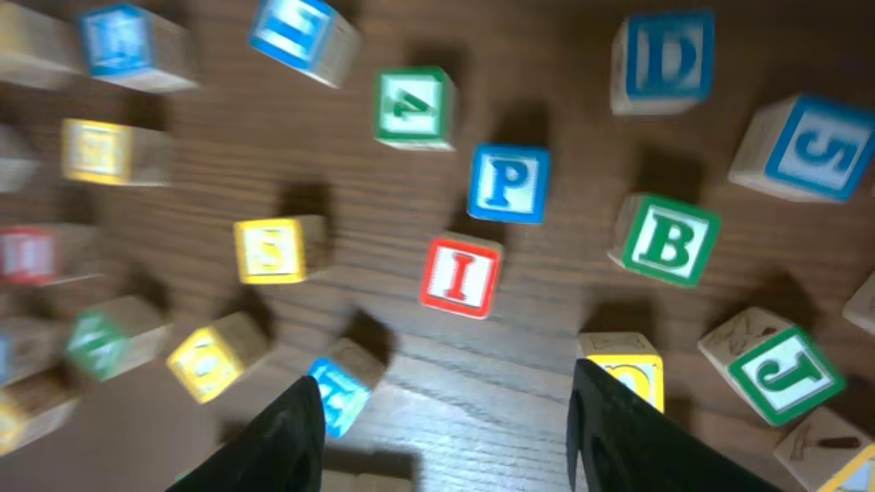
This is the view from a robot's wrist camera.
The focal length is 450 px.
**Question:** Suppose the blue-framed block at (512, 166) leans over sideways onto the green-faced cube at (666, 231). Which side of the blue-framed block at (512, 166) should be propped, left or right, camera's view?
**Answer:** right

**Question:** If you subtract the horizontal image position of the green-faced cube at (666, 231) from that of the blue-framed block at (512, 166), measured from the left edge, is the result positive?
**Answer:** no

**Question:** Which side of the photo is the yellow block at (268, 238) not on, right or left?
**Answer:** right

